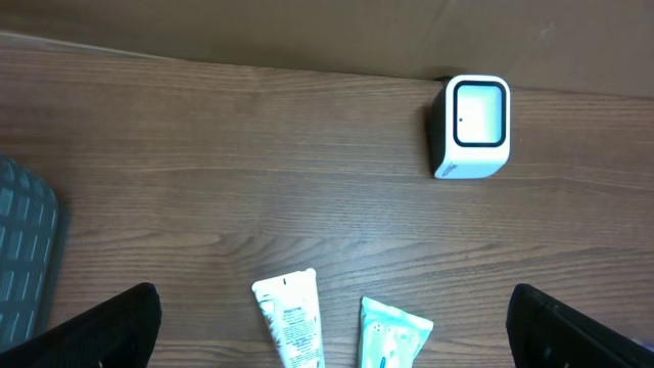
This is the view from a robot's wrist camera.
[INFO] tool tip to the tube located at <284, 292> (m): 0.306
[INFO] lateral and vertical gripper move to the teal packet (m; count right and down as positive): [0.080, 0.253]
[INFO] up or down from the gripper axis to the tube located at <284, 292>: down
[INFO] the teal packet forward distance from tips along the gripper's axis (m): 0.202
